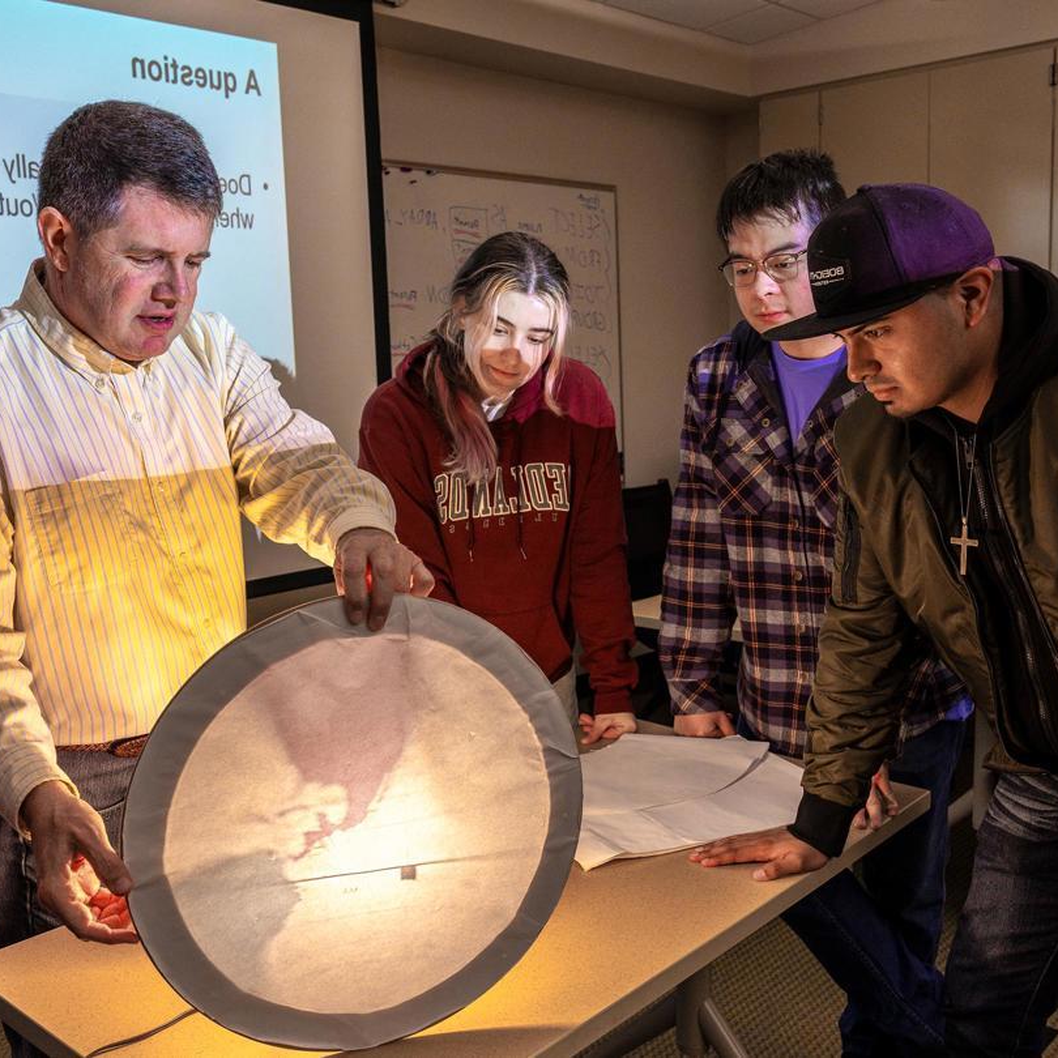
Question: Determine the physical width of the young woman with blonde hair at pixel (513, 473).
Answer: 0.35 m.

Question: Tell me the actual length of the backward purple snapback cap at pixel (886, 255).
Answer: 0.25 m.

Question: Which is nearest the camera out of the man in striped dress shirt at pixel (96, 516) and the young woman with blonde hair at pixel (513, 473)?
Answer: The man in striped dress shirt.

